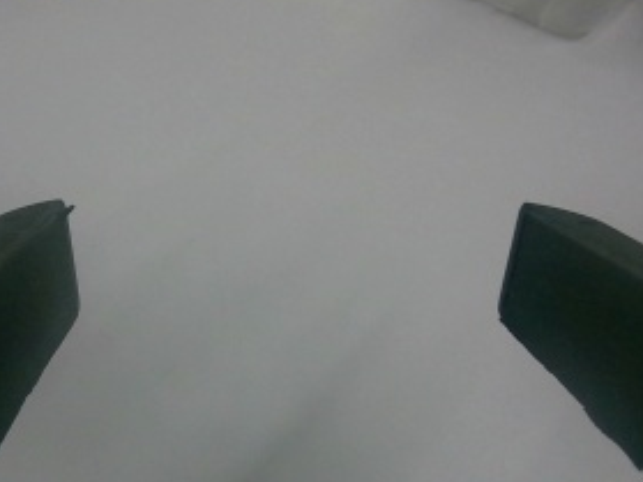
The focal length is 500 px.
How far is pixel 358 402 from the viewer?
17.9 cm

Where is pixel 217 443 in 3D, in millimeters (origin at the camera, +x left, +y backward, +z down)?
(34, -160, 67)

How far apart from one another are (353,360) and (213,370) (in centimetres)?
5.2

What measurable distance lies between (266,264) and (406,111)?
0.461 feet

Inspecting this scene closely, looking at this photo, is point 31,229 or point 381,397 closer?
point 31,229

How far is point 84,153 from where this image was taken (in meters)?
0.230

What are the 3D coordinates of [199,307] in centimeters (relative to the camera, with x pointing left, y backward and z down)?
(4.8, -19.0, 2.6)

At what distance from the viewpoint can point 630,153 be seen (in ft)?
1.011

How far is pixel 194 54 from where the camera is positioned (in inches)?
11.73

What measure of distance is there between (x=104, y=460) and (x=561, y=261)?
5.52 inches

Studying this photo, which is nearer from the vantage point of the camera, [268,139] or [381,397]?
[381,397]

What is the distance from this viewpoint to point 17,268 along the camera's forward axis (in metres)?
0.070

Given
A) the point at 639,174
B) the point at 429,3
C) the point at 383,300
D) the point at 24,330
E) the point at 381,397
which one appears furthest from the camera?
the point at 429,3

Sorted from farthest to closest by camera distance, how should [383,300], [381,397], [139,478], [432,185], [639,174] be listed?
[639,174] > [432,185] > [383,300] > [381,397] > [139,478]

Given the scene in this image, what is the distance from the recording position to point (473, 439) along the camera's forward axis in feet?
0.590

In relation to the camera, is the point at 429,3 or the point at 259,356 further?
the point at 429,3

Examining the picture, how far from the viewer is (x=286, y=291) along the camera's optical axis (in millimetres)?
203

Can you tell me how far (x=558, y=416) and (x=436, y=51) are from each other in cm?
24.4

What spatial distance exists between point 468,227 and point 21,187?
0.679 feet

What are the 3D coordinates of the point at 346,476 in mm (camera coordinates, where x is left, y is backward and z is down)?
(-8, -163, 76)

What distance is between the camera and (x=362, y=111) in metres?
0.289

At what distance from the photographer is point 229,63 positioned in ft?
0.978

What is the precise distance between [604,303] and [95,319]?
16.2cm
